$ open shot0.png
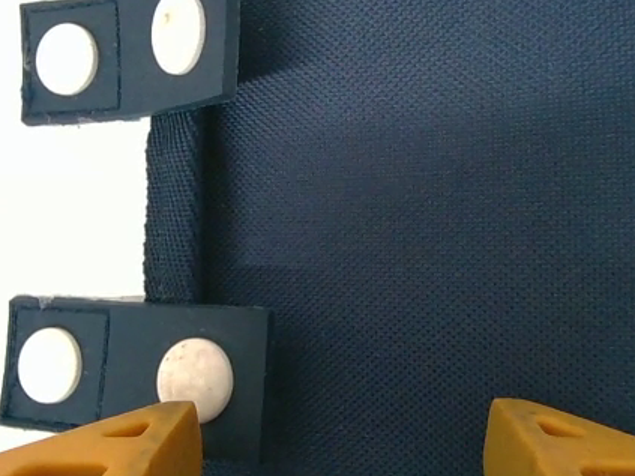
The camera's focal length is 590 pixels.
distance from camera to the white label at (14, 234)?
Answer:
125mm.
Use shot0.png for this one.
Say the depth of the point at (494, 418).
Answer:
89mm.
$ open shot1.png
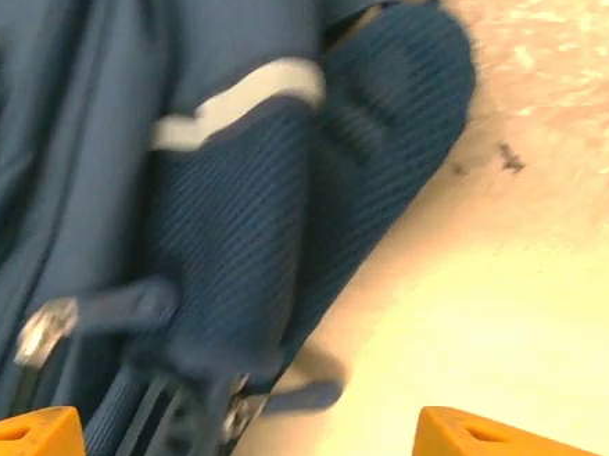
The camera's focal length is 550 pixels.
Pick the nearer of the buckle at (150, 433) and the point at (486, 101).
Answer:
The buckle at (150, 433).
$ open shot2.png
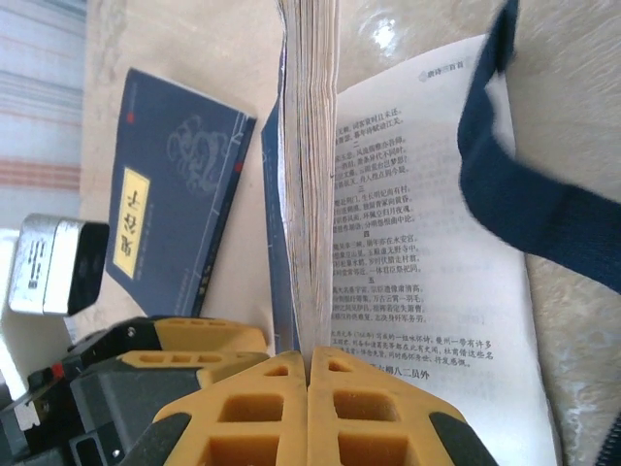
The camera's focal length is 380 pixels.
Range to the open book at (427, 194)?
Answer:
165mm.
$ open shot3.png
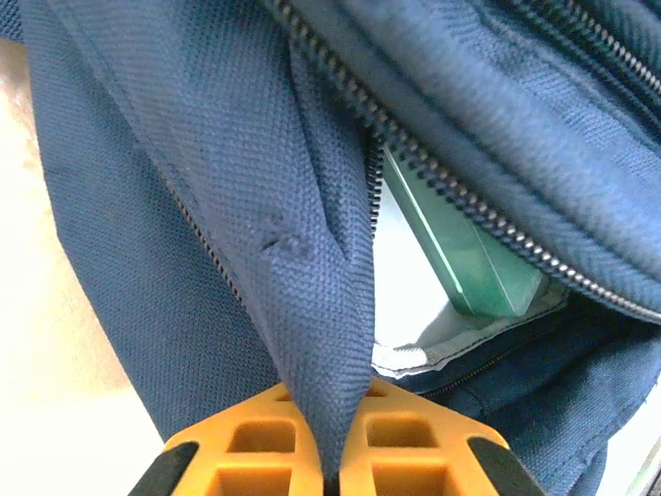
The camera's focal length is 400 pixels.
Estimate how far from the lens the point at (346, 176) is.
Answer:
69mm.
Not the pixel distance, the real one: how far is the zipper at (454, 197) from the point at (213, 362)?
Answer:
72mm.
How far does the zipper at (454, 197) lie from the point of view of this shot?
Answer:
75mm.
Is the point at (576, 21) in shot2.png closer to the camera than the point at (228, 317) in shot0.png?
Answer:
Nope.
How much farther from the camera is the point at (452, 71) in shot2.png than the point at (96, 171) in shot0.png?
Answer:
36mm.
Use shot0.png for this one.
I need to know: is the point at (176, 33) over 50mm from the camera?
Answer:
Yep.
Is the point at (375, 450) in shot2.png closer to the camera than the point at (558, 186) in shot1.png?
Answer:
Yep.
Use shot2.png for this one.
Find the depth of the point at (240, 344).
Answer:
226mm.
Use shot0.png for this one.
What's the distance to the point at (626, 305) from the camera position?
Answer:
93mm.
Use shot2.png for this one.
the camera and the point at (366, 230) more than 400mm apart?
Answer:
Nope.
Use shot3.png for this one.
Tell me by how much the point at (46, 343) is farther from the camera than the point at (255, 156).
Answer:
60mm.
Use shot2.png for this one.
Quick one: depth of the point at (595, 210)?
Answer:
122mm.
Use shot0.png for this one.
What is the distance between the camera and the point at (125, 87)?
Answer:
113mm.
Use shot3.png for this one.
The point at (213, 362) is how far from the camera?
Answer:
104mm.
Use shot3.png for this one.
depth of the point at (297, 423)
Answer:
70mm.
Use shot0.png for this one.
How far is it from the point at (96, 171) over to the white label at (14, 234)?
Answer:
23mm.
